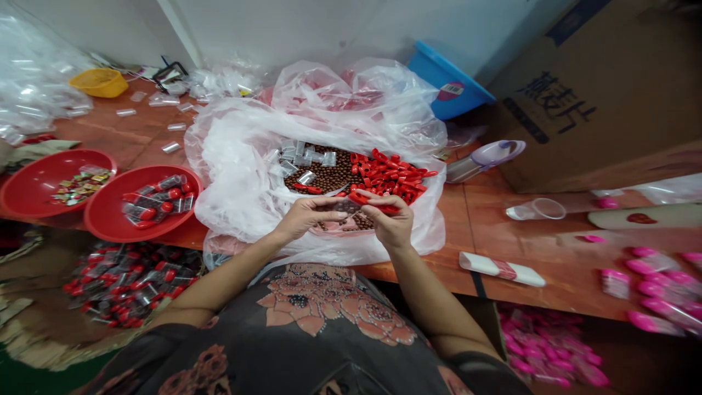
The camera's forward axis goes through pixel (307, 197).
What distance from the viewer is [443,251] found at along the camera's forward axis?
1.378ft

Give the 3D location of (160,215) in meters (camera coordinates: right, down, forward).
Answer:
(-0.381, 0.062, 0.446)

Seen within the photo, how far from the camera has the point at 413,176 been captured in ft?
1.503

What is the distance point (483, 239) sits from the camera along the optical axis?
0.444 meters

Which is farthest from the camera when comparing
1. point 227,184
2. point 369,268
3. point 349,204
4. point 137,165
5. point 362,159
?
point 137,165

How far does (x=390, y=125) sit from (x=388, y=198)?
324 mm

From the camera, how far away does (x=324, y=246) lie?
35.8 centimetres

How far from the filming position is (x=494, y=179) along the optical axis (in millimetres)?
529

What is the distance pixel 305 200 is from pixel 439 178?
0.377 metres

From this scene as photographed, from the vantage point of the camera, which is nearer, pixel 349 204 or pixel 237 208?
pixel 349 204

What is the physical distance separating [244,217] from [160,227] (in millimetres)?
261

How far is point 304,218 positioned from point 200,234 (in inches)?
12.79

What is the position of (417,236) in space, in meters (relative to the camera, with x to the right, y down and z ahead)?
(0.249, 0.114, 0.386)

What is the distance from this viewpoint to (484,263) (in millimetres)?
393

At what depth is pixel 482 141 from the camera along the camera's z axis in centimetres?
56.5

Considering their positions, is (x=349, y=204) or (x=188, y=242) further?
(x=188, y=242)

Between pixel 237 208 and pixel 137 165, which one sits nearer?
pixel 237 208

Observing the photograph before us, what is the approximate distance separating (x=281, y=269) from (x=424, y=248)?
0.316 meters

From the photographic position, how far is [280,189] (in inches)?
17.02

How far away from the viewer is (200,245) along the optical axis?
0.432 meters

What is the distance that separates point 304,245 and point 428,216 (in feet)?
0.952

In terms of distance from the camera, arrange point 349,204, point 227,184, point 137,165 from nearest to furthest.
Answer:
point 349,204, point 227,184, point 137,165

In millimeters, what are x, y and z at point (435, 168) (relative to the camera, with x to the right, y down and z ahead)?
(354, -104, 474)
